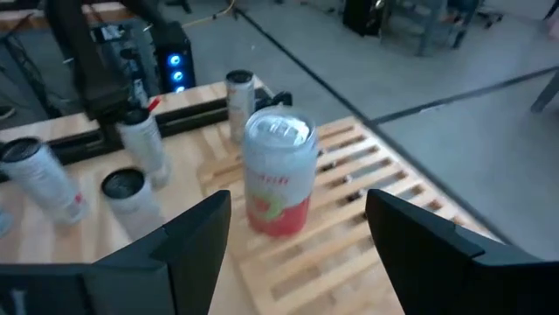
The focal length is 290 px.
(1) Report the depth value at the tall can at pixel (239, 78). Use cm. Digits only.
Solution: 55.7
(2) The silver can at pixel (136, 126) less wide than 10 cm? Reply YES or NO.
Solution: YES
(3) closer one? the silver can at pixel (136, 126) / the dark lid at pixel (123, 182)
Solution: dark lid
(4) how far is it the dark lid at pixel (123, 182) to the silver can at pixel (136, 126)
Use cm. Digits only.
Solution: 12.1
